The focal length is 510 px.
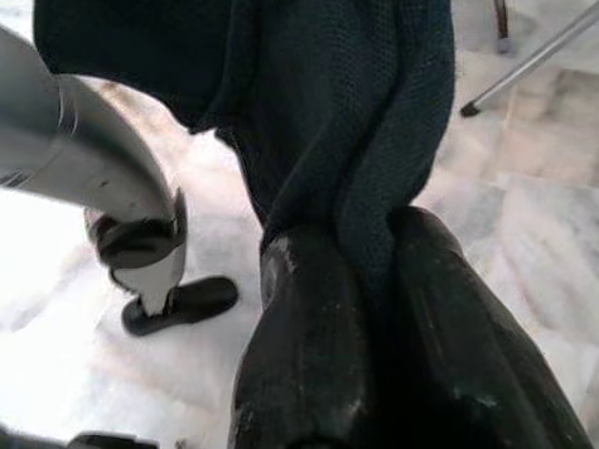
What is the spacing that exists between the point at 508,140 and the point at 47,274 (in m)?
0.892

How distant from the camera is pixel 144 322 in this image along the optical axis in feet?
2.599

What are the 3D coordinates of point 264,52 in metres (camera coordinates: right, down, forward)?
(-0.007, -0.035, 0.107)

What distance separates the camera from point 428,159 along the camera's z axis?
7.9cm

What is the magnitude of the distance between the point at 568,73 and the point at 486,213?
40.8 centimetres

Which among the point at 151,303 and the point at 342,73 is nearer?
the point at 342,73

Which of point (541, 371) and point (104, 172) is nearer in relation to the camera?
point (541, 371)

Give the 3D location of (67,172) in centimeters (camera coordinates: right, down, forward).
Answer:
(-17.1, -3.8, 37.8)

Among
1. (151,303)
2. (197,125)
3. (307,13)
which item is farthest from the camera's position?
(151,303)

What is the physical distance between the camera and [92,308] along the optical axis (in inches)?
32.77

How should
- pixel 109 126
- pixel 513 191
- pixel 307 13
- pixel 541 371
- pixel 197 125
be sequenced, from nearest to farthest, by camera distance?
pixel 541 371 → pixel 307 13 → pixel 197 125 → pixel 109 126 → pixel 513 191

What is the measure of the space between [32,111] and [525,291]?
808 millimetres

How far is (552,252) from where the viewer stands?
910mm

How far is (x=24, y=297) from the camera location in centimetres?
84.1

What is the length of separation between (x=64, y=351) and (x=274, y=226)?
2.707ft

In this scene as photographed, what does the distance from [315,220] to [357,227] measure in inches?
0.40

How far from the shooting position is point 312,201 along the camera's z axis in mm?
80

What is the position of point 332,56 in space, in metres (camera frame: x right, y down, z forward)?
(0.005, -0.025, 0.077)

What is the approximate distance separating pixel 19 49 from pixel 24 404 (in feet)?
2.071

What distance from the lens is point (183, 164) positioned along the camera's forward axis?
3.183ft

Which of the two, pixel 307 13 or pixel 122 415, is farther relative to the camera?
pixel 122 415

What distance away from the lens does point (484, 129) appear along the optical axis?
3.362 ft

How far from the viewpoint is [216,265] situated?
87.2cm
